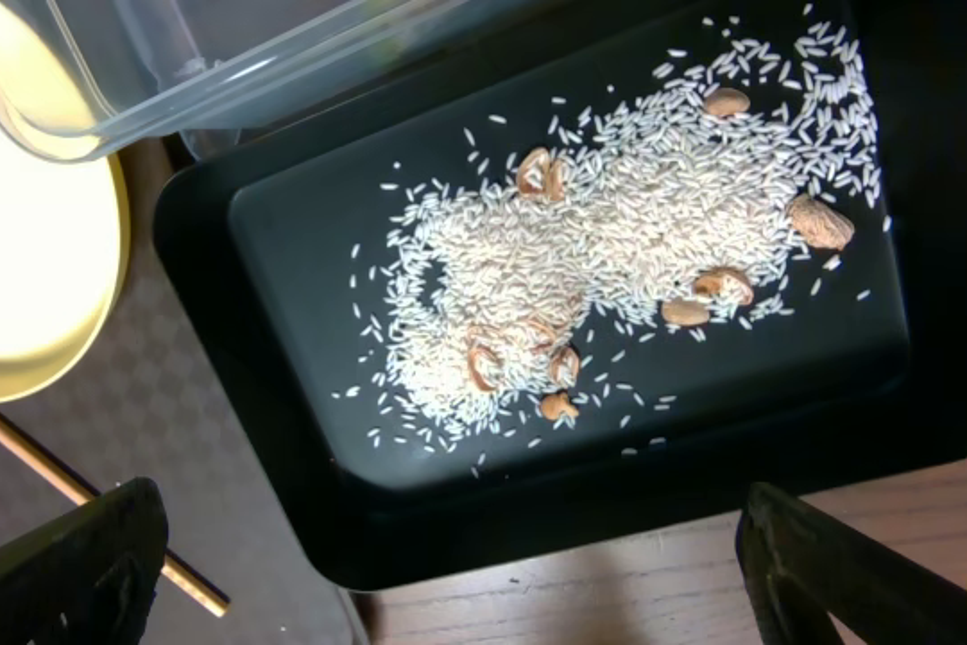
How far are the fingers' ends from the black tray at [865, 387]? Reply in plain English.
Answer: Close to 22.5cm.
